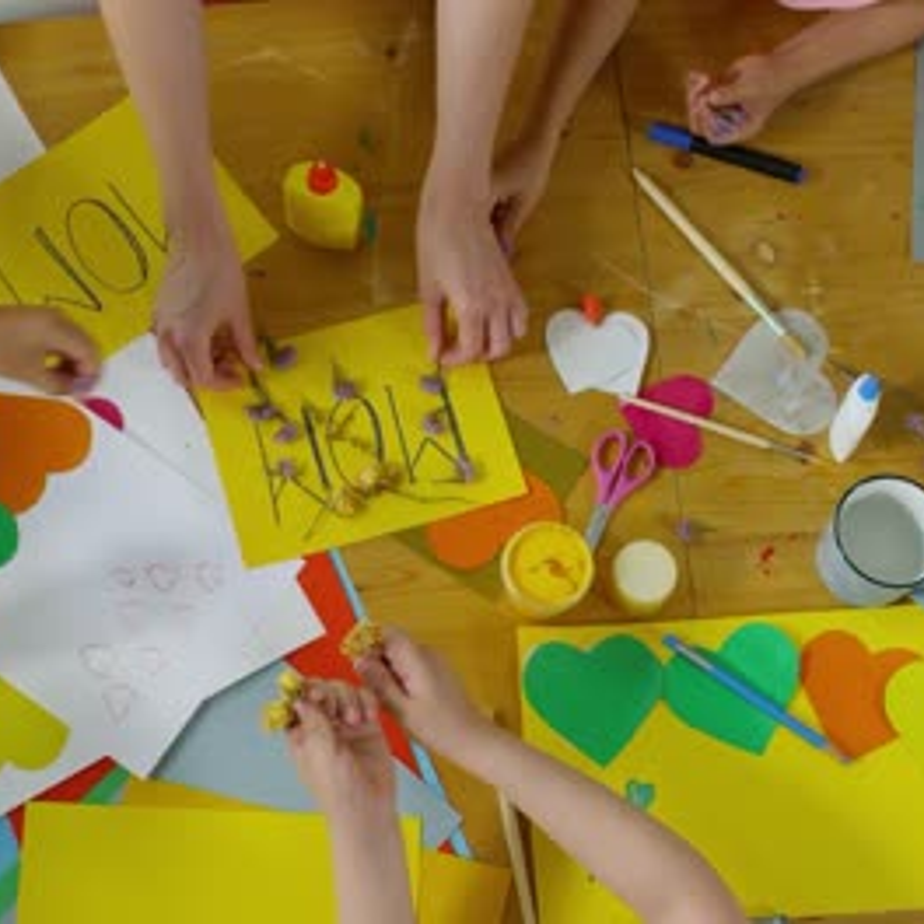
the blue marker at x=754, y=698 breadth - 0.01 metres.
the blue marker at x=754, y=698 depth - 1.42 metres.
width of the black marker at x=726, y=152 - 0.01 metres.
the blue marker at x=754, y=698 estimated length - 0.15 metres.
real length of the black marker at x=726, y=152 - 0.12 metres.
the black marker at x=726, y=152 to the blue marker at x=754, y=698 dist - 0.40 metres.
